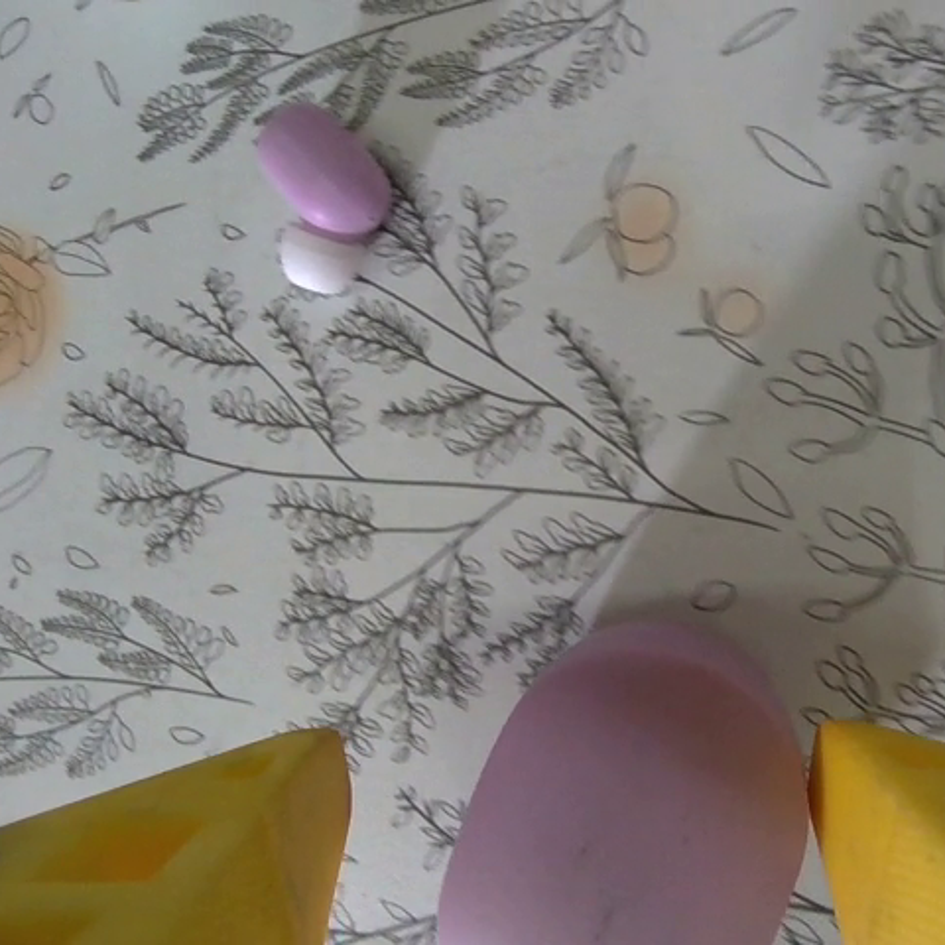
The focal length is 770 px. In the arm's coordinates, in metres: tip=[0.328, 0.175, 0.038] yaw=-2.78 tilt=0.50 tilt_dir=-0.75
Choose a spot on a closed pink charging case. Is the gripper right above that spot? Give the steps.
Closed pink charging case: pixel (625, 798)
Where the gripper would land: (580, 764)
Error right in the image ≈ 0.007 m
Error up in the image ≈ -0.002 m
Image right, in the arm's axes = (cos(yaw), sin(yaw)) = (cos(-2.78), sin(-2.78)) = (-0.935, -0.354)
Image up, in the arm's axes = (-sin(yaw), cos(yaw)) = (0.354, -0.935)
Move = error right × image right + error up × image up = 0.007 × (-0.935, -0.354) + (-0.002) × (0.354, -0.935) = (-0.007, -0.001) m
Goal = tip + move = (0.328, 0.175) + (-0.007, -0.001) = (0.321, 0.174) m
Distance to move = √((-0.007)² + (-0.001)²) = 0.007 m
Lined up (within 0.02 m)? 0.007 < 0.02, so yes
